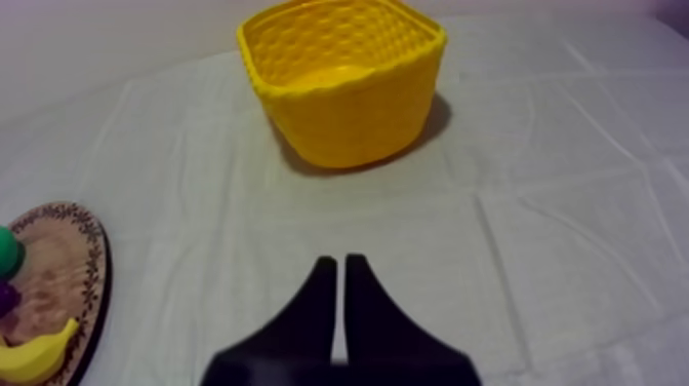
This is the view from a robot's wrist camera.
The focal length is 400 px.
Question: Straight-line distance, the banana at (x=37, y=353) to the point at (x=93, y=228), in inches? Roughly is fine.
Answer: Around 6 in.

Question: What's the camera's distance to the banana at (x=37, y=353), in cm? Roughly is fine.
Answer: Roughly 23 cm.

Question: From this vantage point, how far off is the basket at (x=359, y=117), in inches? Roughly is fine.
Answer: Maybe 13 in.

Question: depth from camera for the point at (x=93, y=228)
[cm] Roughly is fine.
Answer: It's roughly 35 cm from the lens.

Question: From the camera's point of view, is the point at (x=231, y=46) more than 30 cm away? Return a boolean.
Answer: True

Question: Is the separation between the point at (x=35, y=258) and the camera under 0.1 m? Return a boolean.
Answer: False

